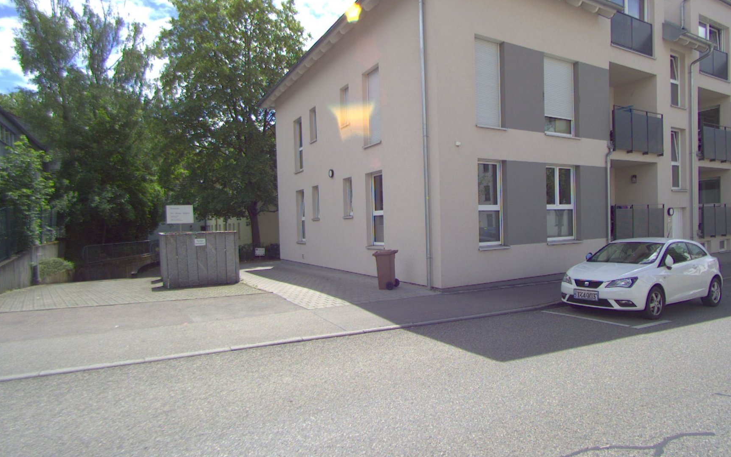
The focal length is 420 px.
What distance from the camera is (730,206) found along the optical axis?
1692 centimetres

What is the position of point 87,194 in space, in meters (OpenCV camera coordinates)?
(-14.70, -1.73, 22.73)

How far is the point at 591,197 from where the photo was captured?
12.5 m

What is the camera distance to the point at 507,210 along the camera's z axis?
35.3ft

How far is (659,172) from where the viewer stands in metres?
14.4

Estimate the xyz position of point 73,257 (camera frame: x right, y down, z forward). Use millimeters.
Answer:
(-14653, 1420, 21535)

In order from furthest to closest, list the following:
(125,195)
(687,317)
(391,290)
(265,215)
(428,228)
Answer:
(265,215) > (125,195) > (428,228) > (391,290) > (687,317)

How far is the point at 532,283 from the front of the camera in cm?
1047

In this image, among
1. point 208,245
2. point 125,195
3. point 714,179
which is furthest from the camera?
point 125,195

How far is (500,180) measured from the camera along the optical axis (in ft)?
35.3

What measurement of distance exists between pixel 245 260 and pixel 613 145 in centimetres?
1586

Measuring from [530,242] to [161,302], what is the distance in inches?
354

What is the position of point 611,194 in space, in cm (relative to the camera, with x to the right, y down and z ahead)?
(931, -124, 1547)

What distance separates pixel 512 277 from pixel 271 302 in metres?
6.28

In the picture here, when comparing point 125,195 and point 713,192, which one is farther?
point 125,195

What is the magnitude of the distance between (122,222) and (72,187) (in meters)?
7.25

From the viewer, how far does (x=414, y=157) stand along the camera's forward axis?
10282mm

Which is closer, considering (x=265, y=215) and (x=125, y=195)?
(x=125, y=195)

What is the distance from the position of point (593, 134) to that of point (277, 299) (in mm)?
10444

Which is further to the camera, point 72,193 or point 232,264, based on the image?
point 72,193

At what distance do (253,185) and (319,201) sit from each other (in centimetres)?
830

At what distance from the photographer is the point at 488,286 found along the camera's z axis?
392 inches

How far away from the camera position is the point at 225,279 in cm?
1226
